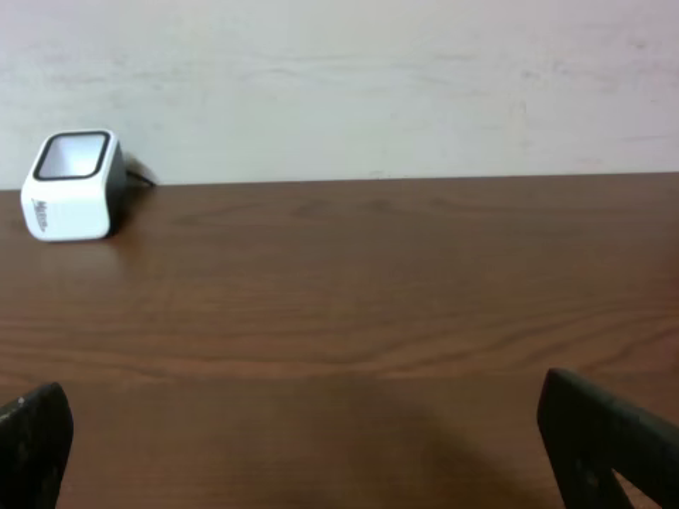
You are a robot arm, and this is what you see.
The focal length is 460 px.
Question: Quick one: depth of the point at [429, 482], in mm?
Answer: Roughly 255 millimeters from the viewpoint.

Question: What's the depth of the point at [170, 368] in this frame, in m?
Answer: It's about 0.320 meters away.

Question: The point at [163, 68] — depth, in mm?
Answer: That's 525 millimeters.

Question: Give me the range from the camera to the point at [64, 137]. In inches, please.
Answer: Around 19.5 inches.

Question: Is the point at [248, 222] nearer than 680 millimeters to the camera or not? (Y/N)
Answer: Y.

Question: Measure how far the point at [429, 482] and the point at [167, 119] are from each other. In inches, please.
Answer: My estimate is 19.5 inches.

